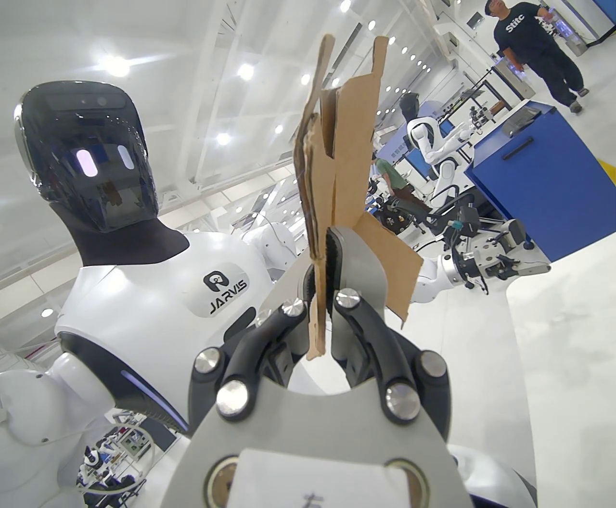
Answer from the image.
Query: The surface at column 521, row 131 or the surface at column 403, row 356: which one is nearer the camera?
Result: surface at column 403, row 356
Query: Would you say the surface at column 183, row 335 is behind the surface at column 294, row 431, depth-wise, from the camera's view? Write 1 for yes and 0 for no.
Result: 1
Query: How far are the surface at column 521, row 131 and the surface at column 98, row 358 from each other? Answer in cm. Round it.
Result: 154
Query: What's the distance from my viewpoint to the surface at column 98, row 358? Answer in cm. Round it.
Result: 25
